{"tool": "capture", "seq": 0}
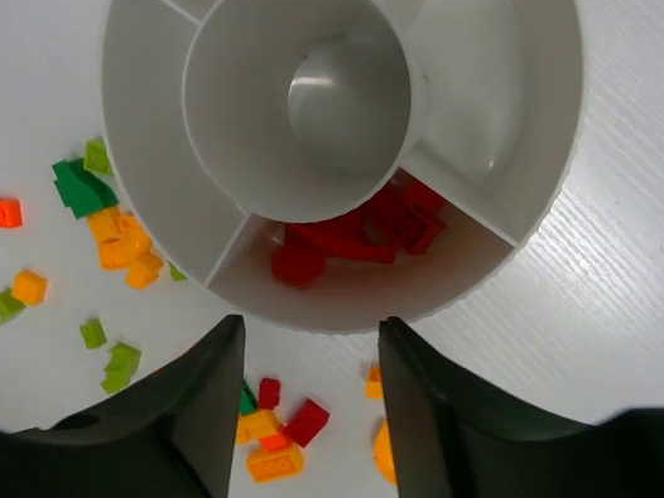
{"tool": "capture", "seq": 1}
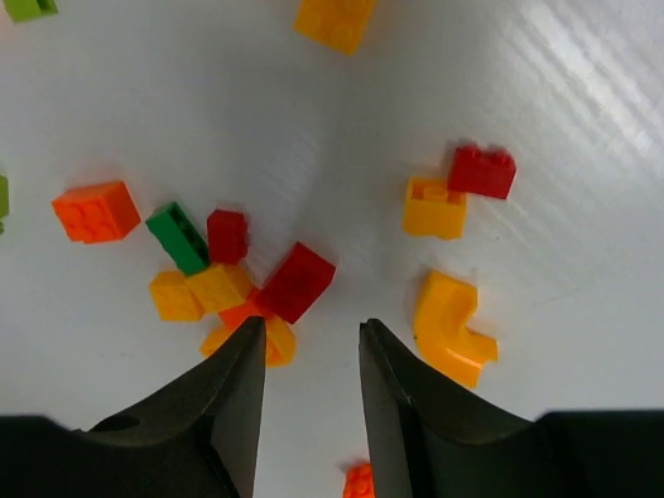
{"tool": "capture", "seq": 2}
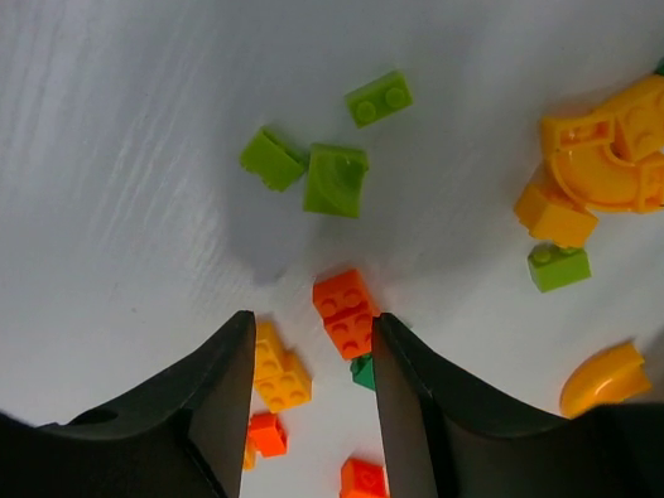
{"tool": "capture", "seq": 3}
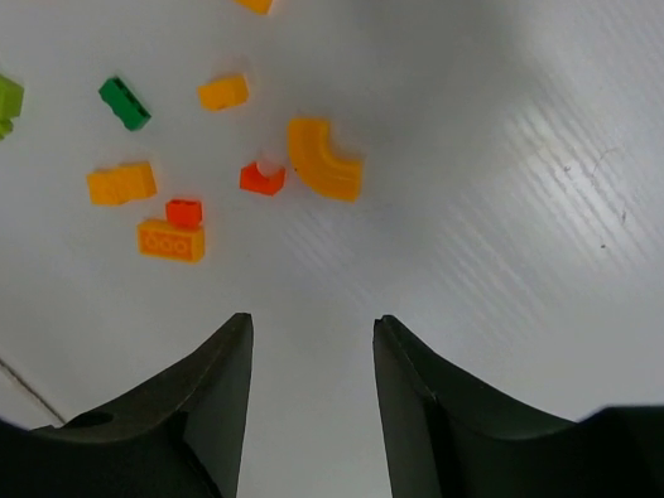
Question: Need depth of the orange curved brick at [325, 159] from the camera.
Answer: Roughly 215 millimeters.

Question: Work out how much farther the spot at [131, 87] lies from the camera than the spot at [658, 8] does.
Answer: About 54 millimeters further away.

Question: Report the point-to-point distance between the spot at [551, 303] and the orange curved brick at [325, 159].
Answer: Looks like 119 millimeters.

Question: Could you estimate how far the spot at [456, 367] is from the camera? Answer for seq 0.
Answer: Approximately 102 millimeters.

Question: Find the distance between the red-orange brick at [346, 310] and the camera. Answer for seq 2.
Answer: I'd say 156 millimeters.

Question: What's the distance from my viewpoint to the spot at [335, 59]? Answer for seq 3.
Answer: The spot at [335, 59] sits about 204 millimeters away.

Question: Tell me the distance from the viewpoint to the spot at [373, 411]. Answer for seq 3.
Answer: Approximately 268 millimeters.

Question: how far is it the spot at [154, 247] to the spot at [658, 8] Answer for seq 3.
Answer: I get 232 millimeters.

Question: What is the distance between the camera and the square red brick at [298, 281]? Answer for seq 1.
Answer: It's 164 millimeters away.

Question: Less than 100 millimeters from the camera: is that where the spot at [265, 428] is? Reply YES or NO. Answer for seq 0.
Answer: NO

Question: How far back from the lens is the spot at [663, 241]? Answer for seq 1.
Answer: Around 138 millimeters.

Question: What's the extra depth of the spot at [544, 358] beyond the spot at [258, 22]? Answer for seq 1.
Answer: Roughly 38 millimeters farther from the camera.

